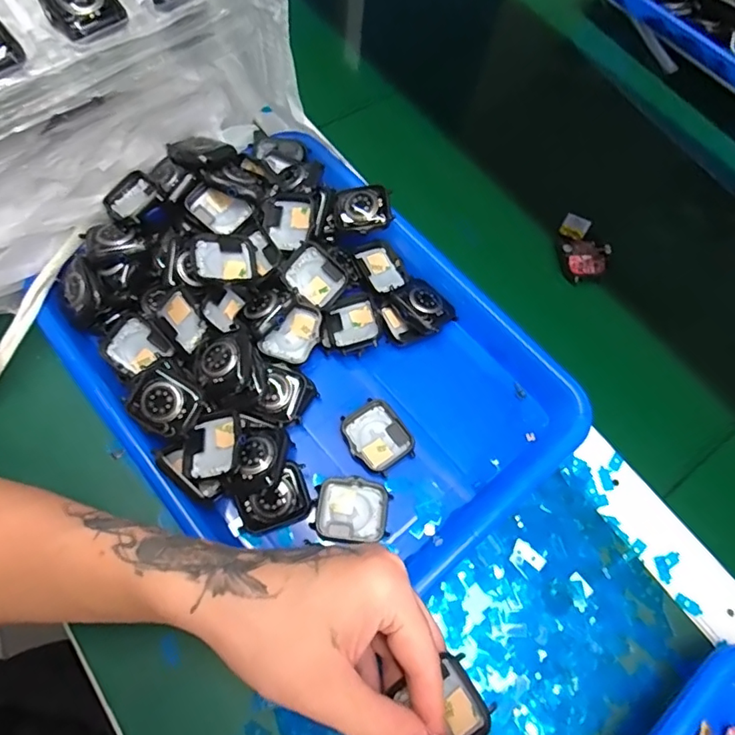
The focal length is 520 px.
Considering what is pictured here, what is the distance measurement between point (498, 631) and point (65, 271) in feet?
1.199

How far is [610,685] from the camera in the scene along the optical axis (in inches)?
12.03

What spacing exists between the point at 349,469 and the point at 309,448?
0.031 metres

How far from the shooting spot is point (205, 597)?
0.739ft

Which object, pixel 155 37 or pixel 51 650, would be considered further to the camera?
pixel 51 650

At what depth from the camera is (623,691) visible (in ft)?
0.999

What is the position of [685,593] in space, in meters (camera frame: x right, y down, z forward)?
(0.200, 0.141, 0.326)

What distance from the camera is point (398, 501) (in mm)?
334

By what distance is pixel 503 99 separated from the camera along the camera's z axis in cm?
195.8

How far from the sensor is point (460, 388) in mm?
378

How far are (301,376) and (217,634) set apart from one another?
0.550 feet

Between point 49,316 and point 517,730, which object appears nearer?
point 517,730

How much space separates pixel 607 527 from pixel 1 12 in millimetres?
473

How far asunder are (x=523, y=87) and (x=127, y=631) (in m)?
2.103

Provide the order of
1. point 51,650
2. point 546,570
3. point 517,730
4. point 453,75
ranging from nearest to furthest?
point 517,730, point 546,570, point 51,650, point 453,75

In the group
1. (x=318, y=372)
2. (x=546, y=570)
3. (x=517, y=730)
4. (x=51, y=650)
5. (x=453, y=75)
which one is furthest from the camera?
(x=453, y=75)

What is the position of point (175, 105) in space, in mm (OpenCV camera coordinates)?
(-134, -183, 363)

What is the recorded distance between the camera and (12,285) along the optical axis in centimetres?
35.3

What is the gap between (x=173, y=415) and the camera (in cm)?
31.7

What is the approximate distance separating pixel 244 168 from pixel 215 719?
1.175 ft

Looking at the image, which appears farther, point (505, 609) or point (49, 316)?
point (49, 316)

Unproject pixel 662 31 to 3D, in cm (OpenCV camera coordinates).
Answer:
(30.0, -34.1, 52.8)

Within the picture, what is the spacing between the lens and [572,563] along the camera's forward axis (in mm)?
329
